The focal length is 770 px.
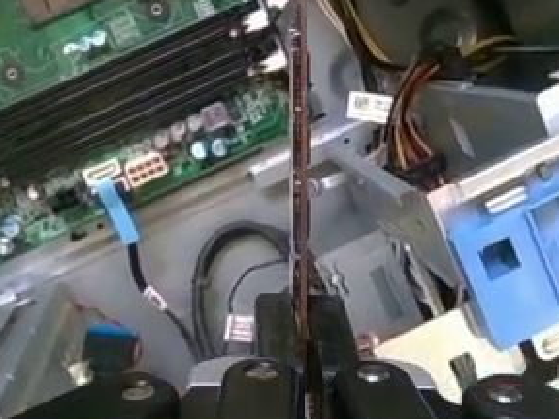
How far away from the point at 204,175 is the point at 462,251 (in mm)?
179

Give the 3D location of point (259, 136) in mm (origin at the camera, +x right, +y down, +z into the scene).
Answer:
(-10, -36, 378)

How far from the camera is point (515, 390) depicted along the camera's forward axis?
0.119 m

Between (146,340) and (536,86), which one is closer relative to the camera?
(536,86)

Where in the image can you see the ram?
(297, 146)

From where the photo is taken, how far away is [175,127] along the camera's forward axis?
36.1cm

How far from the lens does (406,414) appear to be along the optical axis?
0.359ft

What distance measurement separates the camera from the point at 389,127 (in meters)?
0.355

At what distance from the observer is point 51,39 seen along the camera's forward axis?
355 millimetres

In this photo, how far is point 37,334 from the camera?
0.322m

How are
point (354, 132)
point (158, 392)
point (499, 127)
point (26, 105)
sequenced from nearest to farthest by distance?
1. point (158, 392)
2. point (499, 127)
3. point (26, 105)
4. point (354, 132)

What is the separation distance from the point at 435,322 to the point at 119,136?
0.182 m

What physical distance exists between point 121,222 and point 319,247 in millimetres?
106

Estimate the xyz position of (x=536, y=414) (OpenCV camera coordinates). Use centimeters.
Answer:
(3.6, 2.8, 11.2)

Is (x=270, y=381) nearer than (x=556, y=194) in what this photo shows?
Yes

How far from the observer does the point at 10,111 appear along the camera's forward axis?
0.354 metres

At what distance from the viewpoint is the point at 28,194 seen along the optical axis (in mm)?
365

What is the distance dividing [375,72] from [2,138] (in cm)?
18.4
